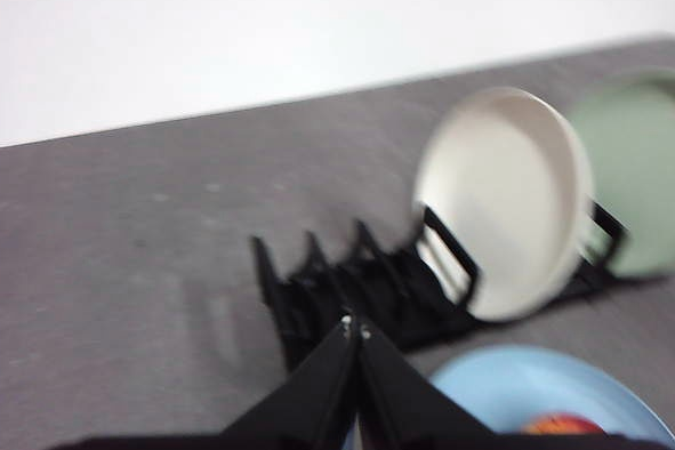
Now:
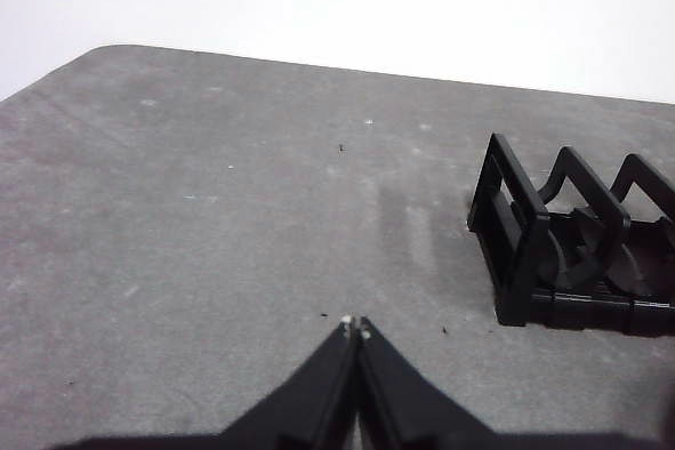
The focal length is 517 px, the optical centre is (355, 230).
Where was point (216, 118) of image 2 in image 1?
[9, 248]
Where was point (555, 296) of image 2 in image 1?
hidden
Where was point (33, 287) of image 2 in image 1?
out of view
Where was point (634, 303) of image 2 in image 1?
hidden
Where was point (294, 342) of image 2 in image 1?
out of view
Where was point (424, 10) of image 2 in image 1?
[182, 57]
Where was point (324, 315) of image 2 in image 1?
hidden
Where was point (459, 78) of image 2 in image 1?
[238, 104]
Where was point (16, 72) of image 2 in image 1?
out of view
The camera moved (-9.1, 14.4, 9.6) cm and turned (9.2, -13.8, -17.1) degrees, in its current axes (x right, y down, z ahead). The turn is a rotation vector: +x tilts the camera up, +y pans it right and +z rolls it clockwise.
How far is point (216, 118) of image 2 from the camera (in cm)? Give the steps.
Match in image 1: (9, 248)
Lens distortion: small
Without the rotation = (9, 248) rotated by (-9.2, 13.8, 17.1) degrees = (162, 250)
Shift in y = 250 - 118 = 132 px
Pixels from centre = 250 - 230 = 20 px
Depth = (focal length * move down - pixels from centre * move ahead) / shift = (517 * 14.4 - 20 * 9.6) / 132 = (7444.8 - 192) / 132 = 7252.8 / 132 = 54.9 cm
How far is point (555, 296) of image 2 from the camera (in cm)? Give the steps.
Match in image 1: hidden, so can't triangulate
Estimated depth ≈ 32.1 cm
